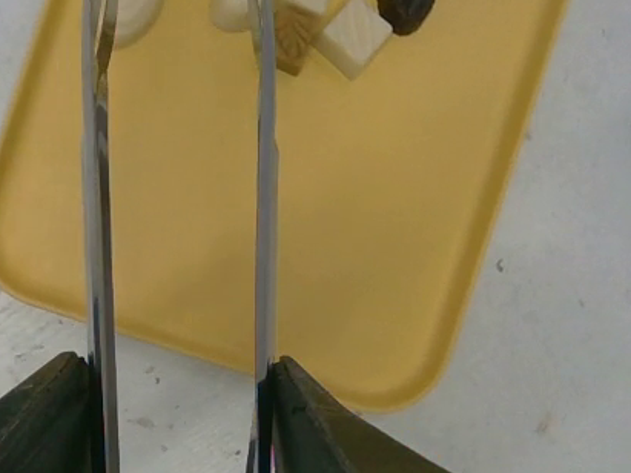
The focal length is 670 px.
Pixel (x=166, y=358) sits 295 mm from the camera.
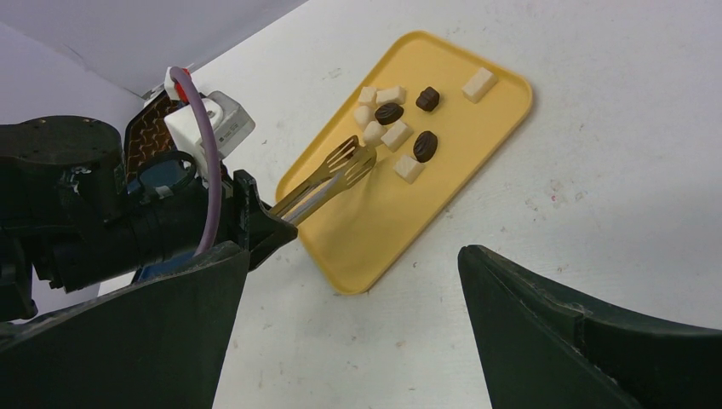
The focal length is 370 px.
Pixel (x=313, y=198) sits 418 mm from the camera.
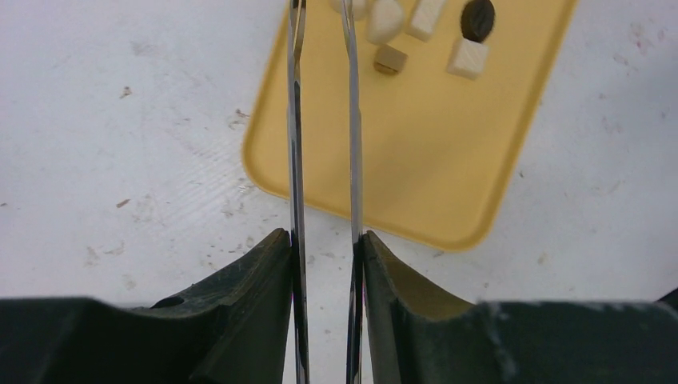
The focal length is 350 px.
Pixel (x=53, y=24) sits 274 mm from the camera.
